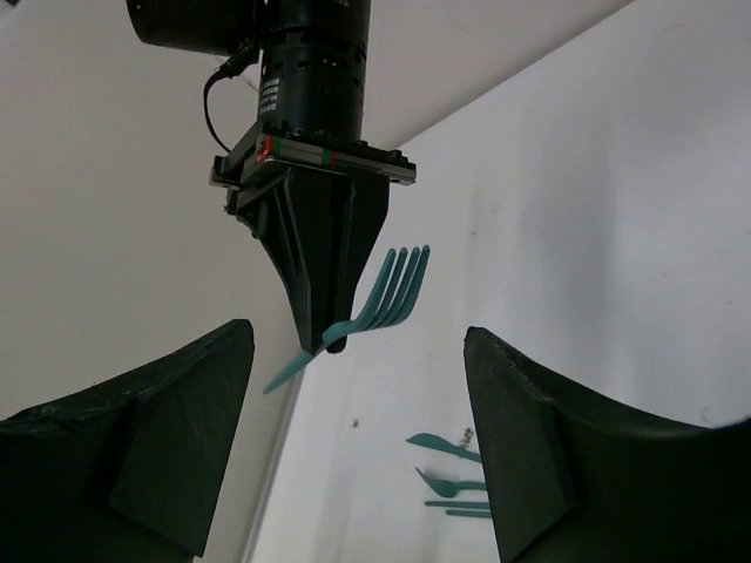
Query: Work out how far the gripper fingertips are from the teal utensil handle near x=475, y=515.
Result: The gap is 32 centimeters.
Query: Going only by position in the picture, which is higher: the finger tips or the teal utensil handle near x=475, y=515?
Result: The finger tips are higher in the picture.
